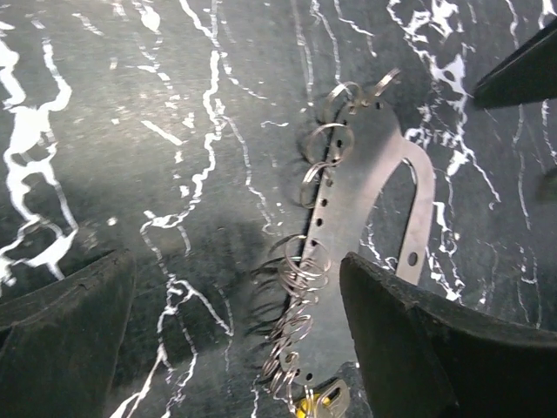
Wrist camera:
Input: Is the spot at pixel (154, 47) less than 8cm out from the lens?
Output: nope
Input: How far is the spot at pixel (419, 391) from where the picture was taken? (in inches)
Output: 3.4
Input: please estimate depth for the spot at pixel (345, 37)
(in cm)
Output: 19.1
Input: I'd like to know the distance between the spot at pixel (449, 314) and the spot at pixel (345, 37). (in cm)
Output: 15.0
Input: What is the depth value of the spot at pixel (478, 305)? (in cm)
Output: 25.4
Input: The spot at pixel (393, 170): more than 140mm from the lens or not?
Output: yep
